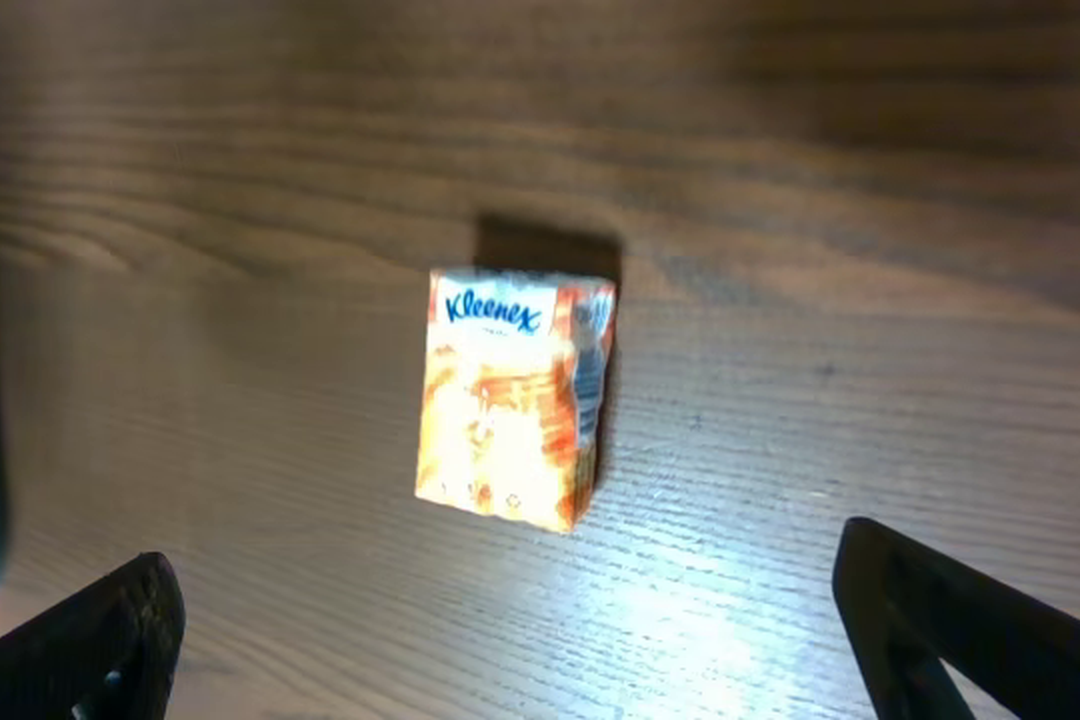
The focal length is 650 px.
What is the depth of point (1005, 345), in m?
0.16
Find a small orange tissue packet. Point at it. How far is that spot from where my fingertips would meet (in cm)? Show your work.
Where the fingertips would meet: pixel (486, 595), depth ≈ 9.5 cm
Small orange tissue packet: pixel (519, 323), depth ≈ 18.0 cm
Ahead = object depth − fingertip depth = 18.0 − 9.5 = 8.5 cm
Right of the fingertips ≈ 0.9 cm
Down from the fingertips ≈ -4.4 cm
Straight-line distance = √(ahead² + right² + down²) = √(8.5² + 0.9² + (-4.4)²) = 9.6 cm
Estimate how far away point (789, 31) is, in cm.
17.3
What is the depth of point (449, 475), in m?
0.20
